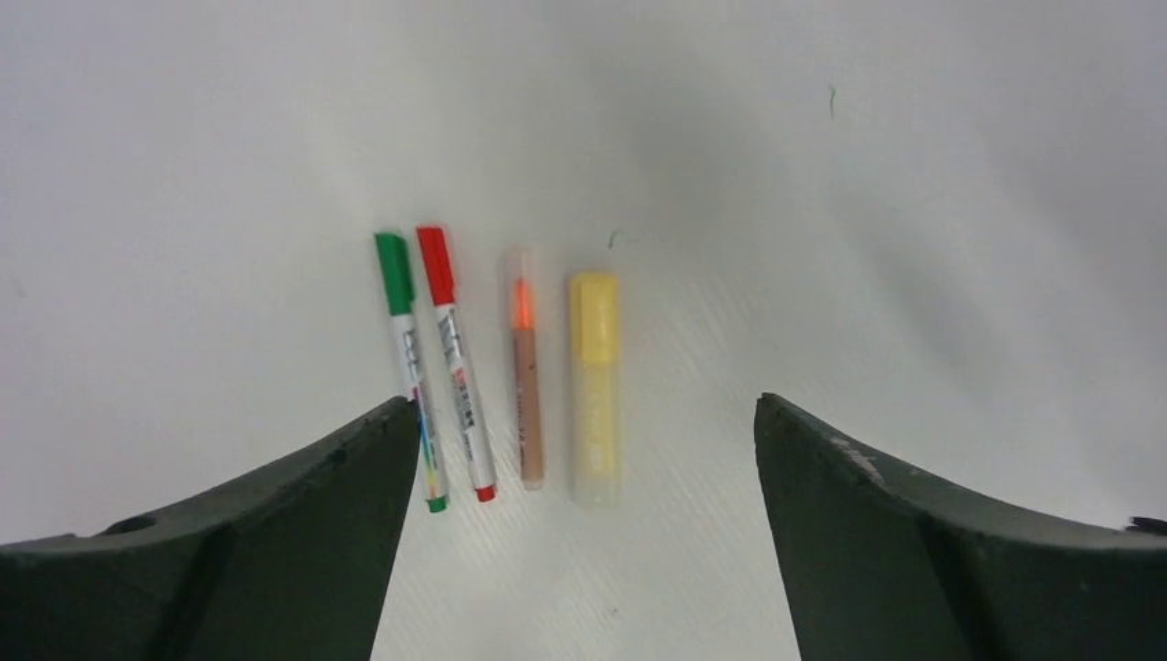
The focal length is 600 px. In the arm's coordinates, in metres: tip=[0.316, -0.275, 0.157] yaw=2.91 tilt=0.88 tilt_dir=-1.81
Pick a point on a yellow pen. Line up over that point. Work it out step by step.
Yellow pen: at (593, 422)
Where the gripper would land: (583, 367)
Gap right in the image ≈ 0.005 m
Gap up in the image ≈ -0.027 m
Image right, in the arm's axes = (cos(yaw), sin(yaw)) = (cos(2.91), sin(2.91)) = (-0.973, 0.230)
Image up, in the arm's axes = (-sin(yaw), cos(yaw)) = (-0.230, -0.973)
Move = gap right × image right + gap up × image up = 0.005 × (-0.973, 0.230) + (-0.027) × (-0.230, -0.973) = (0.001, 0.027) m
Goal = tip + move = (0.316, -0.275) + (0.001, 0.027) = (0.317, -0.248) m
Length of the move = √(0.001² + 0.027²) = 0.027 m
Lined up to begin with (within 0.02 m)? 0.027 ≥ 0.02, so no
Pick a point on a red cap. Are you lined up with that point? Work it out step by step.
Red cap: at (435, 263)
Where the gripper would land: (583, 367)
Gap right in the image ≈ -0.072 m
Gap up in the image ≈ 0.052 m
Image right, in the arm's axes = (cos(yaw), sin(yaw)) = (cos(2.91), sin(2.91)) = (-0.973, 0.230)
Image up, in the arm's axes = (-sin(yaw), cos(yaw)) = (-0.230, -0.973)
Move = gap right × image right + gap up × image up = -0.072 × (-0.973, 0.230) + 0.052 × (-0.230, -0.973) = (0.058, -0.067) m
Goal = tip + move = (0.316, -0.275) + (0.058, -0.067) = (0.374, -0.342) m
Length of the move = √(0.058² + (-0.067)²) = 0.089 m
Lined up (within 0.02 m)? 0.089 ≥ 0.02, so no
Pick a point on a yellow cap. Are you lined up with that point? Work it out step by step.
Yellow cap: at (593, 314)
Where the gripper would land: (583, 367)
Gap right in the image ≈ 0.006 m
Gap up in the image ≈ 0.027 m
Image right, in the arm's axes = (cos(yaw), sin(yaw)) = (cos(2.91), sin(2.91)) = (-0.973, 0.230)
Image up, in the arm's axes = (-sin(yaw), cos(yaw)) = (-0.230, -0.973)
Move = gap right × image right + gap up × image up = 0.006 × (-0.973, 0.230) + 0.027 × (-0.230, -0.973) = (-0.012, -0.025) m
Goal = tip + move = (0.316, -0.275) + (-0.012, -0.025) = (0.304, -0.300) m
Length of the move = √((-0.012)² + (-0.025)²) = 0.028 m
Lined up (within 0.02 m)? 0.028 ≥ 0.02, so no
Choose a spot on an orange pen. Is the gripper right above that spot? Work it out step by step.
Orange pen: at (526, 391)
Where the gripper would land: (583, 367)
Gap right in the image ≈ -0.028 m
Gap up in the image ≈ -0.012 m
Image right, in the arm's axes = (cos(yaw), sin(yaw)) = (cos(2.91), sin(2.91)) = (-0.973, 0.230)
Image up, in the arm's axes = (-sin(yaw), cos(yaw)) = (-0.230, -0.973)
Move = gap right × image right + gap up × image up = -0.028 × (-0.973, 0.230) + (-0.012) × (-0.230, -0.973) = (0.030, 0.005) m
Goal = tip + move = (0.316, -0.275) + (0.030, 0.005) = (0.346, -0.270) m
Length of the move = √(0.030² + 0.005²) = 0.030 m
Lined up (within 0.02 m)? 0.030 ≥ 0.02, so no
